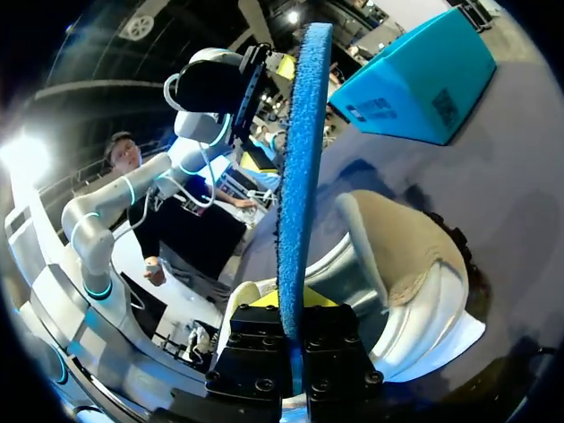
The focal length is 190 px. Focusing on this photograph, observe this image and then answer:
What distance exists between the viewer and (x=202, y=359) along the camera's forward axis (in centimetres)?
139.1

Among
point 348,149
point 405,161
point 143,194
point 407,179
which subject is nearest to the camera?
point 407,179

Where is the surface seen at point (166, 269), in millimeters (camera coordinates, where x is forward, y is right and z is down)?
(2663, -1970, 950)

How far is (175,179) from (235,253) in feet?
1.573

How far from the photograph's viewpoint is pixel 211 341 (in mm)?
1654

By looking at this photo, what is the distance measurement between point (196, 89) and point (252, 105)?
0.073 metres

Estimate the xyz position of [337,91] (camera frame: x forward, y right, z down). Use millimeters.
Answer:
(353, 122, -274)

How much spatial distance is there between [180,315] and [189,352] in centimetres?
101.1

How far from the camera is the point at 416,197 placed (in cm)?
18.3

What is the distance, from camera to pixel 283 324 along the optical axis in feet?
0.232

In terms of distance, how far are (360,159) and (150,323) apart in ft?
9.105

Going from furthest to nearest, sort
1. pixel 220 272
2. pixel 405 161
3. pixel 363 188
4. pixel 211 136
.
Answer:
pixel 220 272 > pixel 211 136 > pixel 363 188 > pixel 405 161

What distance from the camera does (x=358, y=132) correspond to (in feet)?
1.697

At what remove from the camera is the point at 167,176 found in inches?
22.17

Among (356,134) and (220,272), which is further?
(220,272)

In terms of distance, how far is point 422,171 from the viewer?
0.196 m

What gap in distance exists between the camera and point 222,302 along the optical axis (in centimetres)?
278.4

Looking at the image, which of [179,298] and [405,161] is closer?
[405,161]

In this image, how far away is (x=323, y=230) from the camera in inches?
13.11

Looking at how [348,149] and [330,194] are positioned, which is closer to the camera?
[330,194]

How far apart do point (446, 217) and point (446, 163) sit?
8.4 centimetres

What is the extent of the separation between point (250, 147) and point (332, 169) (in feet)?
1.163

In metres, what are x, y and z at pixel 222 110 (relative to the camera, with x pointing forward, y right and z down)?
(0.206, -0.077, -0.127)
